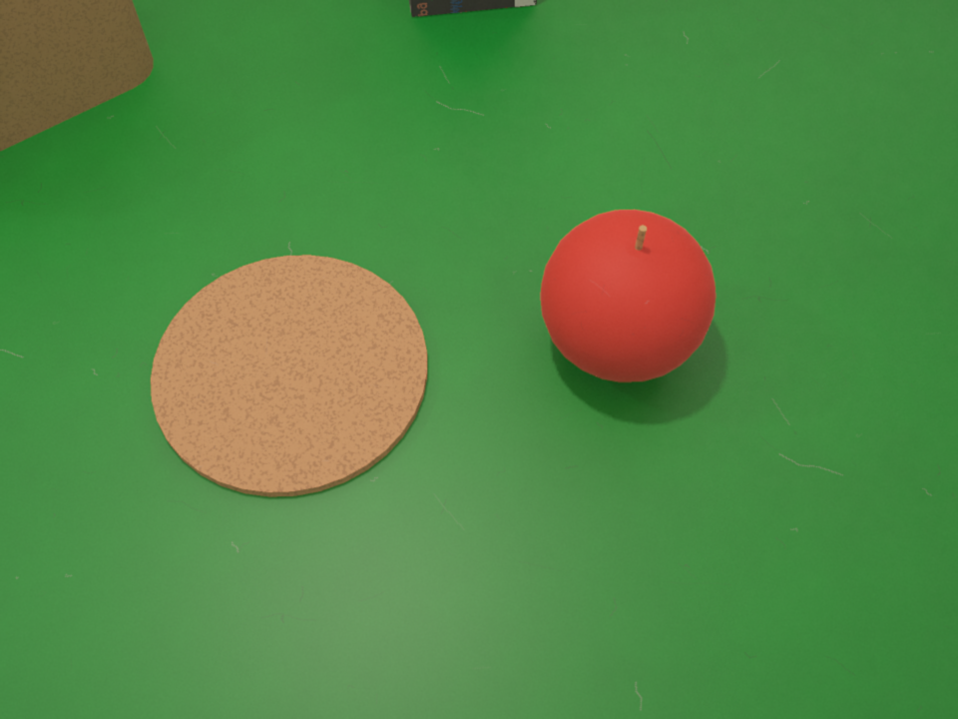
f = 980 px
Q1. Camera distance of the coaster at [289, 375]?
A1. 0.362 m

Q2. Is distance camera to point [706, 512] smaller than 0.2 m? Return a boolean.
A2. false

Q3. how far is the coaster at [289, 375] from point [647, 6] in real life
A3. 0.260 m

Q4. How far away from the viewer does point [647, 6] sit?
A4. 0.475 m

